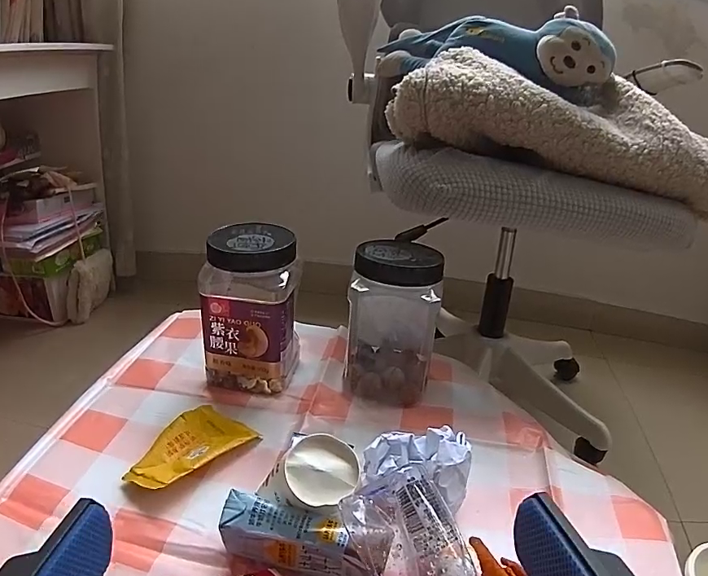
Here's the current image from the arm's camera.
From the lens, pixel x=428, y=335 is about 51 cm away.
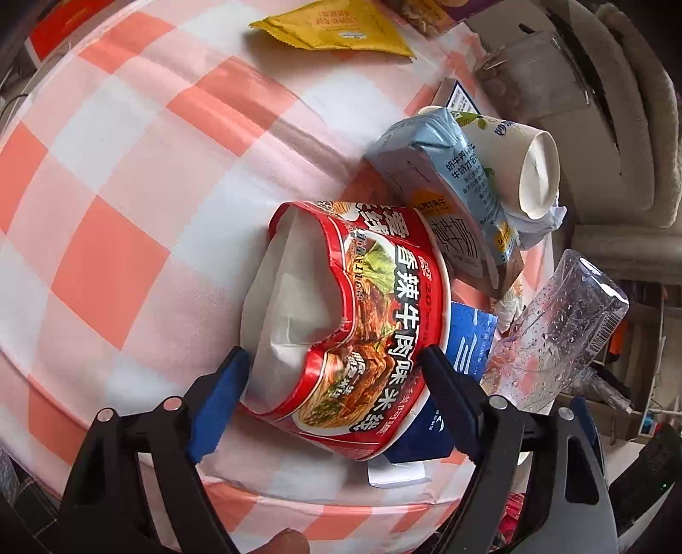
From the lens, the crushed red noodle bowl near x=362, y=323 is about 9 cm away.
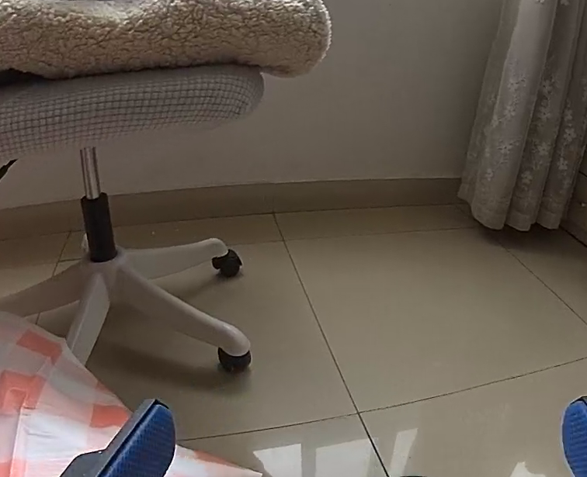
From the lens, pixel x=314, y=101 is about 128 cm away.
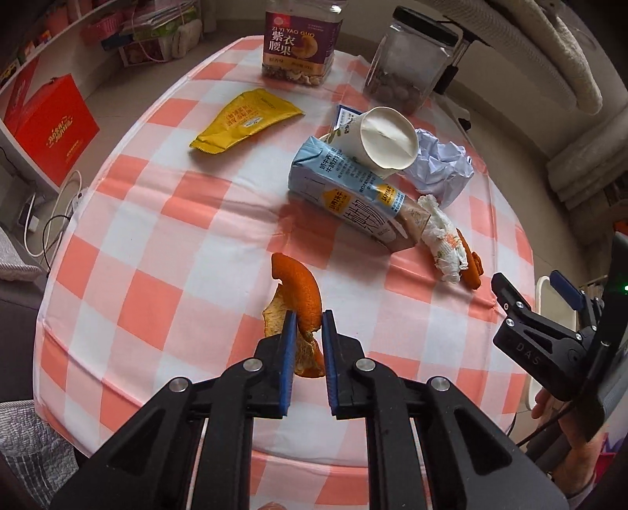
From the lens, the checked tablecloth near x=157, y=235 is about 19 cm away.
